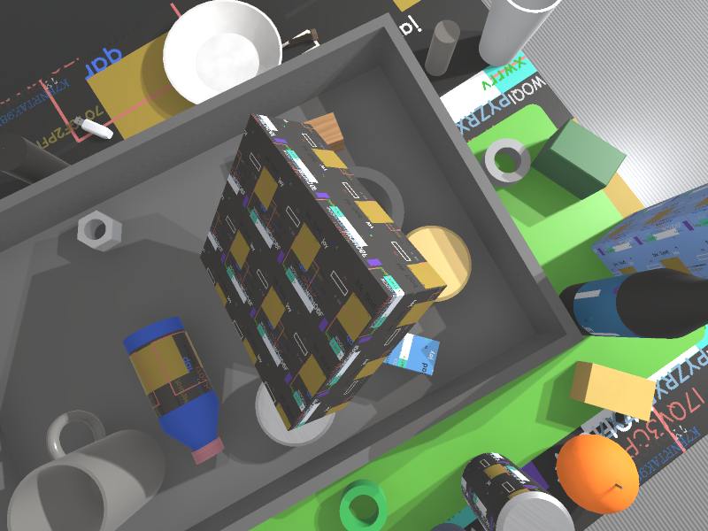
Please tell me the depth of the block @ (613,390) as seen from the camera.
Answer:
460 millimeters
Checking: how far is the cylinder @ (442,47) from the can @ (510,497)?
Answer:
461 millimeters
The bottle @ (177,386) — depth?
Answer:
429 millimeters
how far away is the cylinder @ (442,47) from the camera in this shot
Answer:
489 millimeters
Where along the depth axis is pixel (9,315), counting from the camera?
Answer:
494 millimeters
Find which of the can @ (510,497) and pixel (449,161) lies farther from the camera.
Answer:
Pixel (449,161)
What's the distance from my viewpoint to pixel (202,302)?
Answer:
498 millimeters
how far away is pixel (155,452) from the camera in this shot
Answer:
461 millimeters
